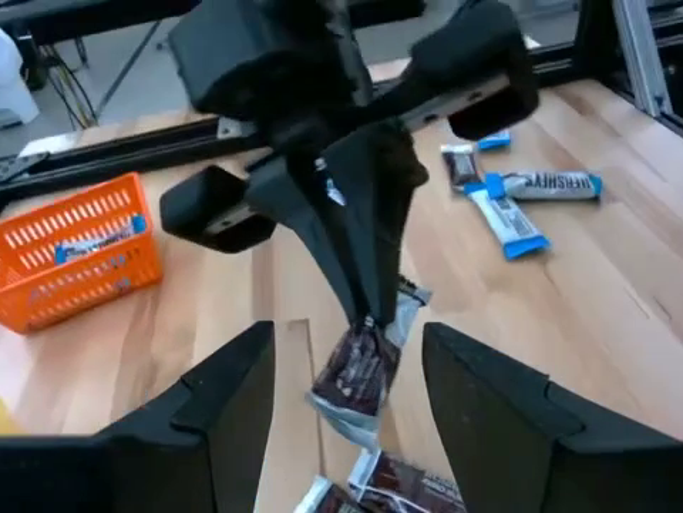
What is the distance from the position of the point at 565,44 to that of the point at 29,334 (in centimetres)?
65.1

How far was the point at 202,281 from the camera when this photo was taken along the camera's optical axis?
1.265 ft

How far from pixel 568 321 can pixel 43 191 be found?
0.578 meters

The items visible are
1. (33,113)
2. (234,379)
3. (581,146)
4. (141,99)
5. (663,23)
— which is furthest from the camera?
(33,113)

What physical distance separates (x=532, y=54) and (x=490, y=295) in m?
0.388

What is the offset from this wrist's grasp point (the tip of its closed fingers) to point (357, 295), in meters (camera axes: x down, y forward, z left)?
(-0.003, 0.088, -0.004)

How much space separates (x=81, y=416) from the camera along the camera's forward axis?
0.300 m

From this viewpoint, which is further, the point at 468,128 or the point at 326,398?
the point at 468,128

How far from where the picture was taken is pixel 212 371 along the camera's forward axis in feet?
0.250

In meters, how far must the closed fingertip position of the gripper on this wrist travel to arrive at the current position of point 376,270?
0.085

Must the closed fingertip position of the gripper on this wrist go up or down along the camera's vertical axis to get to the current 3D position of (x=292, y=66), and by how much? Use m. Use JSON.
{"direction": "up", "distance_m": 0.095}

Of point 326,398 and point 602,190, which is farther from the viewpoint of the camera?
point 602,190

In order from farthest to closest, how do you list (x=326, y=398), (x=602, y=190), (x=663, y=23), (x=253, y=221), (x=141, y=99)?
(x=141, y=99) > (x=663, y=23) > (x=602, y=190) > (x=253, y=221) > (x=326, y=398)

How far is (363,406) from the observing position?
0.573ft

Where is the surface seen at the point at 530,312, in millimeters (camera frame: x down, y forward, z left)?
(38, 318, -126)

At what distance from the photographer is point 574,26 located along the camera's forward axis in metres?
0.609

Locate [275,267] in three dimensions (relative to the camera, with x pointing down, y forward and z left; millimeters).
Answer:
(9, 387, 57)

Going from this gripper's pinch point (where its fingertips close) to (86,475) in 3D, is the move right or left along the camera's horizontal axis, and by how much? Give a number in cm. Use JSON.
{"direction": "left", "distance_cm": 2.2}

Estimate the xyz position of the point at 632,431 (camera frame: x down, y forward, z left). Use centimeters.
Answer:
(2.3, 6.3, -3.8)

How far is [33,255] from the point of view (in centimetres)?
41.9

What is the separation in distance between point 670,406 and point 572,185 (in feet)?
0.629

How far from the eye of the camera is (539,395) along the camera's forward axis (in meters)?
0.072

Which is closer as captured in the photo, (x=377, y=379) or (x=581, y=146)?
(x=377, y=379)

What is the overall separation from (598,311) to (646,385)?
0.183 ft

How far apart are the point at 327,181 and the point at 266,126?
3.9cm

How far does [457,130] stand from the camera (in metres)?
0.226

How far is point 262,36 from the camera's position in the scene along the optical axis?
0.162 metres
